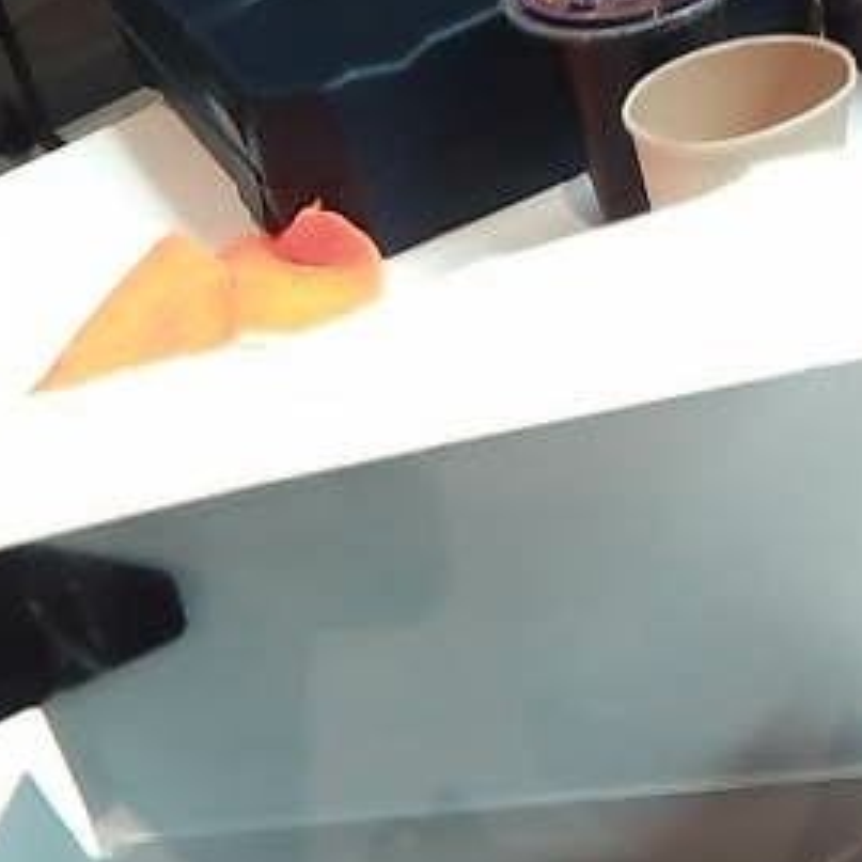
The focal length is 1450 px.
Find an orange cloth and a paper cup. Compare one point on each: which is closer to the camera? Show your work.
Orange cloth: pixel (187, 299), depth ≈ 65.5 cm
Paper cup: pixel (729, 107), depth ≈ 52.9 cm
Depths: 52.9 < 65.5
Answer: paper cup
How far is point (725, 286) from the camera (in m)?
0.134
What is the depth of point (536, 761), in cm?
19.1
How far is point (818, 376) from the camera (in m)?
0.146
